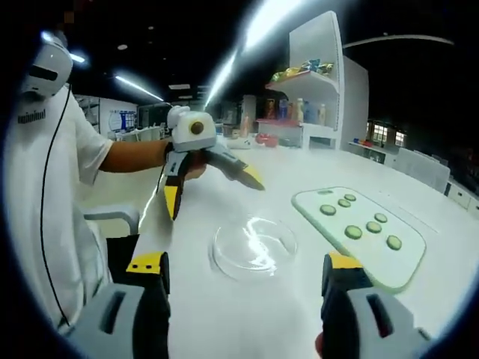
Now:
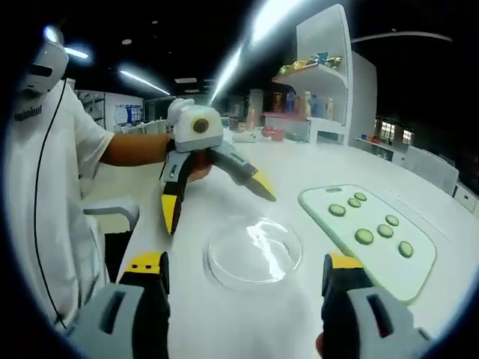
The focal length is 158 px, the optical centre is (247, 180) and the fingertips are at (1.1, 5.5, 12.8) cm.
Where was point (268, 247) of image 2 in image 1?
[266, 243]
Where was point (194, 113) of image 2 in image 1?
[191, 117]
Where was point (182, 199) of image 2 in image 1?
[181, 192]
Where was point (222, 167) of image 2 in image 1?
[216, 166]
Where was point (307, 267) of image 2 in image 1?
[302, 259]
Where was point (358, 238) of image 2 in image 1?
[348, 234]
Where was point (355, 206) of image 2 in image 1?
[344, 205]
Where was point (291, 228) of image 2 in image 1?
[286, 226]
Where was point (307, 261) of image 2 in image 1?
[302, 254]
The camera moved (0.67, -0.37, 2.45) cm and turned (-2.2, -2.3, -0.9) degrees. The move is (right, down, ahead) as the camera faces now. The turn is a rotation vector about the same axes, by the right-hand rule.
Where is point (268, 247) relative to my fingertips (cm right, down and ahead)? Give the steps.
Match in image 1: (266, 243)
Lens distortion: too large to triangulate
Depth ≈ 17.6 cm
Right of the camera ≈ 2.5 cm
Down from the camera ≈ 8.0 cm
Offset = (right, down, depth) - fingertips = (2.5, 8.0, 17.6) - (1.1, 5.5, 12.8) = (1.4, 2.5, 4.8) cm
Is that point where the fingertips would close? no
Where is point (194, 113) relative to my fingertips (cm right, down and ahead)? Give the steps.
Match in image 1: (191, 117)
Lens distortion: small
Corrected for the turn = (191, 117) rotated by (2.2, 2.3, 0.9) degrees = (198, 110)
Shift in x = 198 - 194 = 4 px, too small to triangulate
Depth ≈ 19.7 cm
Right of the camera ≈ -7.4 cm
Down from the camera ≈ -9.3 cm
Offset = (right, down, depth) - fingertips = (-7.4, -9.3, 19.7) - (1.1, 5.5, 12.8) = (-8.5, -14.8, 6.9) cm
Is that point where the fingertips would close? no
